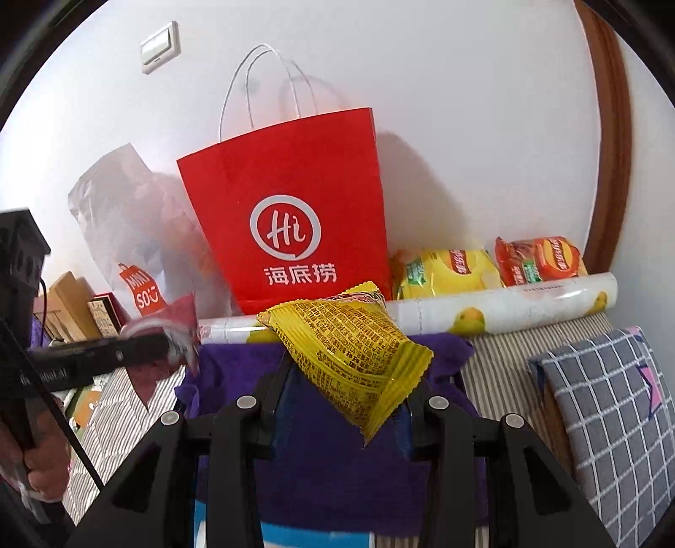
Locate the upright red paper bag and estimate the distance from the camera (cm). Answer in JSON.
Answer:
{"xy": [291, 218], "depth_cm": 27.5}

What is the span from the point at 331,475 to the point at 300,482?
0.032 meters

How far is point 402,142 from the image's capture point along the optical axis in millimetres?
331

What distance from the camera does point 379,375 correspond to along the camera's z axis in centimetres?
7.8

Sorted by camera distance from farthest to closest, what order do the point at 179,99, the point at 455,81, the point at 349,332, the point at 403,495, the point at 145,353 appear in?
the point at 179,99
the point at 455,81
the point at 403,495
the point at 145,353
the point at 349,332

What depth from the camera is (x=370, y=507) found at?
0.552ft

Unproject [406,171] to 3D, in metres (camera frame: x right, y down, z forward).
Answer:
(0.096, -0.174, 0.357)

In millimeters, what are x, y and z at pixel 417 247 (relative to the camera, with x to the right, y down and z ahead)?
(126, -67, 427)

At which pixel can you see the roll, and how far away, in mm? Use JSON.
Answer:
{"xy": [506, 309], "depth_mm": 271}

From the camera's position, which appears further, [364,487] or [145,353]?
[364,487]

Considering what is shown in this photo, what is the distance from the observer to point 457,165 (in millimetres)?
341

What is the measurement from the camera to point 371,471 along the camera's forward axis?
0.650 feet

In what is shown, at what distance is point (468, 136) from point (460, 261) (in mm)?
197

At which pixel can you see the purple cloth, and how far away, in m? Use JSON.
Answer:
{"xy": [338, 460], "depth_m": 0.212}

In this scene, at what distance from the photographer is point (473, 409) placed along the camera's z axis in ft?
0.655

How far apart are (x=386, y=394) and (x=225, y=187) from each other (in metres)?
0.273

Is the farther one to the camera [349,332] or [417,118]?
[417,118]

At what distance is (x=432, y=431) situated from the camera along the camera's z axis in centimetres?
6.7

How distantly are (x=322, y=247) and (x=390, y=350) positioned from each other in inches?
9.00

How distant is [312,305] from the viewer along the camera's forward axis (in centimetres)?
10.6
